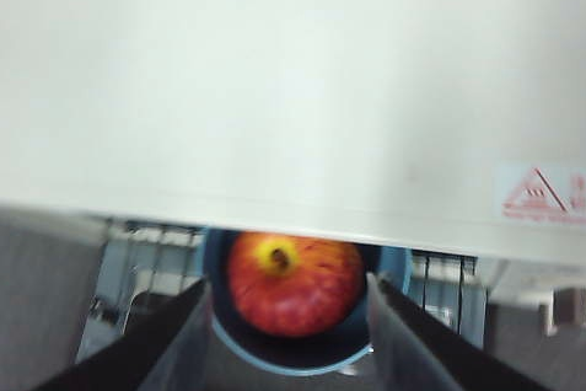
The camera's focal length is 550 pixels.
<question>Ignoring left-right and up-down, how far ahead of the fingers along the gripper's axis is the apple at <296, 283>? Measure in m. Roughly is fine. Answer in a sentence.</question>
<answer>In the gripper's forward direction, the gap from the tips to the apple at <296, 283> measures 0.13 m.</answer>
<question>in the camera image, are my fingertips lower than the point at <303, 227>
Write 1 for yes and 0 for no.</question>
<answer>1.</answer>
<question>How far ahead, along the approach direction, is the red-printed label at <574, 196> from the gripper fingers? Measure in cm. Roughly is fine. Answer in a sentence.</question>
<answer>To be level with the red-printed label at <574, 196>, the gripper must still advance 7 cm.</answer>
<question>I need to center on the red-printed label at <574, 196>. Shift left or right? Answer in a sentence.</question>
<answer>Relative to the end effector, the red-printed label at <574, 196> falls on the right.</answer>
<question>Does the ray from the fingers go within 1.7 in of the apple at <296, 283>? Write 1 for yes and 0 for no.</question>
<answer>0</answer>
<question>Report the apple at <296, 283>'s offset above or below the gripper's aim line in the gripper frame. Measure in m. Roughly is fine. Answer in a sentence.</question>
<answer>The gripper's vertical error to the apple at <296, 283>, expressed in its own frame, is 0.08 m down.</answer>
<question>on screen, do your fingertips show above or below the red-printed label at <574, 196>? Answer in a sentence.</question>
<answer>In the image, the fingertips are below the red-printed label at <574, 196>.</answer>
